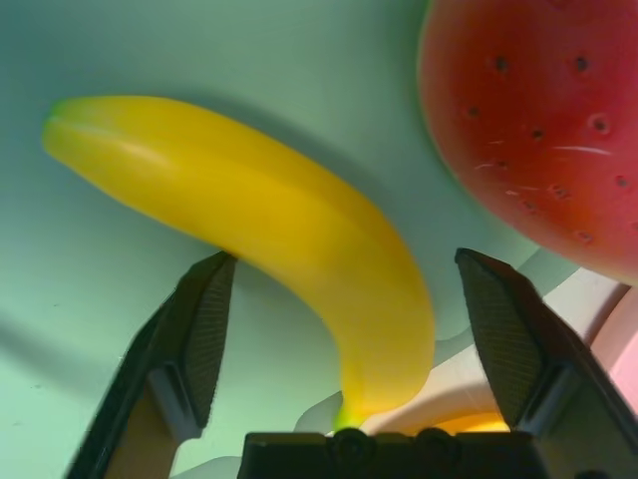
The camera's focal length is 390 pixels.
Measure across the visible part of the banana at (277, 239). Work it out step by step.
Actual size ≈ 14.4 cm
Edge pixels: (122, 95), (426, 378)
Apparent size = √((426 - 122)² + (378 - 95)²) = 415 px
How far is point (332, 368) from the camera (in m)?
0.162
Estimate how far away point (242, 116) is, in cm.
11.5
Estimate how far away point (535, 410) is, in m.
0.082
